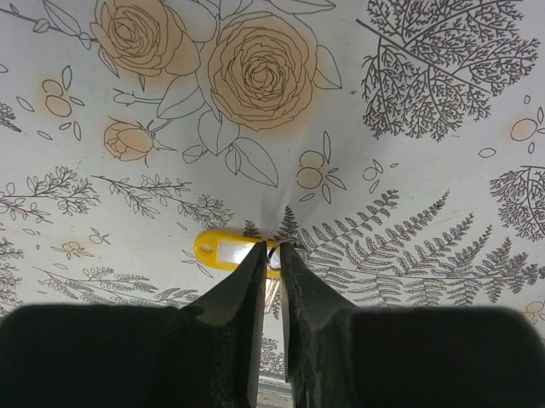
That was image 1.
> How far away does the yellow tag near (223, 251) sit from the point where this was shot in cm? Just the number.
15.8
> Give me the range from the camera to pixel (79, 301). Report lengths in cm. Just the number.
18.4
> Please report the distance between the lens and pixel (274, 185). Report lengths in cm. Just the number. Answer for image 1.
13.8
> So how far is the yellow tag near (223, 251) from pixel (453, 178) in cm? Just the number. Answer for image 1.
10.5
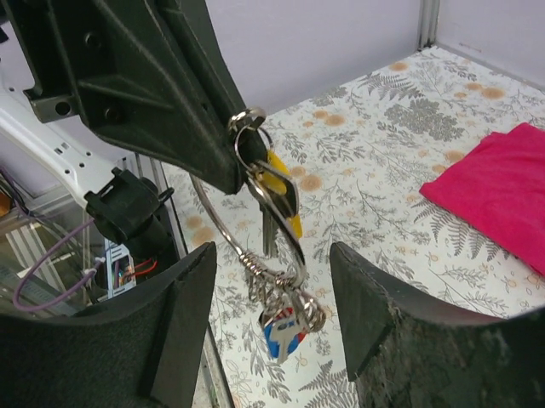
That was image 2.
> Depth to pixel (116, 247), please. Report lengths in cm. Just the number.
57.1
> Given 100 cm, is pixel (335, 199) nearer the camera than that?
yep
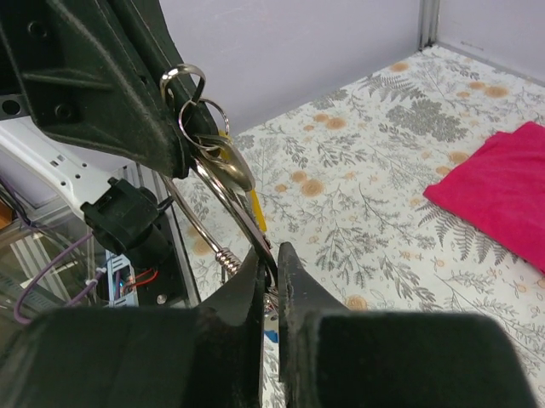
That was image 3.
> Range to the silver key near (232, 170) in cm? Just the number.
10.8
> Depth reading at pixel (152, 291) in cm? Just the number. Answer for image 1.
17.9
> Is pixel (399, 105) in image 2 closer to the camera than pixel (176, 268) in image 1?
nope
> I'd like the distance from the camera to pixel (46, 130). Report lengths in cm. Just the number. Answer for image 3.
13.3
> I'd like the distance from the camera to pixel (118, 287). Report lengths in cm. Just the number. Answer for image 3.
52.2
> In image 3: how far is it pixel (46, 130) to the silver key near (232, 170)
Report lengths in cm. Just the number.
8.5
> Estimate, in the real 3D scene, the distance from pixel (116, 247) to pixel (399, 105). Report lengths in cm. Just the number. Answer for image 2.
60.1
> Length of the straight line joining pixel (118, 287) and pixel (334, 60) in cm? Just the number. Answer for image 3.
67.2
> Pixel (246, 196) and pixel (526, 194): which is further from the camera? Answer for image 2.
pixel (246, 196)
